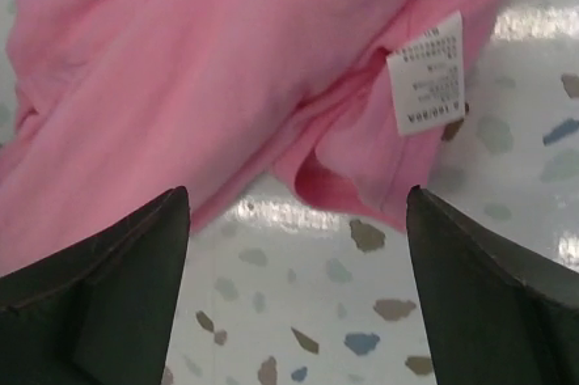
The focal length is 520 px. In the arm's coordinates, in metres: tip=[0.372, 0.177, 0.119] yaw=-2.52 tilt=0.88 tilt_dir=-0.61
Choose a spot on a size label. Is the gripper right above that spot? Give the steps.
Size label: at (426, 70)
Where the gripper would land: (354, 176)
Error right in the picture ~ 0.027 m
Error up in the picture ~ 0.042 m
Picture right, in the arm's axes = (cos(yaw), sin(yaw)) = (cos(-2.52), sin(-2.52)) = (-0.813, -0.582)
Picture up, in the arm's axes = (-sin(yaw), cos(yaw)) = (0.582, -0.813)
Move = error right * picture right + error up * picture up = 0.027 * (-0.813, -0.582) + 0.042 * (0.582, -0.813) = (0.002, -0.050) m
New position = tip + move = (0.372, 0.177) + (0.002, -0.050) = (0.374, 0.127) m
Distance to move = sqrt(0.002**2 + (-0.050)**2) = 0.050 m
Lined up (within 0.02 m)? 0.050 >= 0.02, so no
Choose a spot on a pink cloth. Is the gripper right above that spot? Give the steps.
Pink cloth: at (205, 34)
Where the gripper would land: (354, 176)
Error right in the picture ~ -0.060 m
Error up in the picture ~ 0.058 m
Picture right, in the arm's axes = (cos(yaw), sin(yaw)) = (cos(-2.52), sin(-2.52)) = (-0.813, -0.582)
Picture up, in the arm's axes = (-sin(yaw), cos(yaw)) = (0.582, -0.813)
Move = error right * picture right + error up * picture up = -0.060 * (-0.813, -0.582) + 0.058 * (0.582, -0.813) = (0.083, -0.012) m
New position = tip + move = (0.372, 0.177) + (0.083, -0.012) = (0.455, 0.165) m
Distance to move = sqrt(0.083**2 + (-0.012)**2) = 0.084 m
Lined up (within 0.02 m)? 0.084 >= 0.02, so no
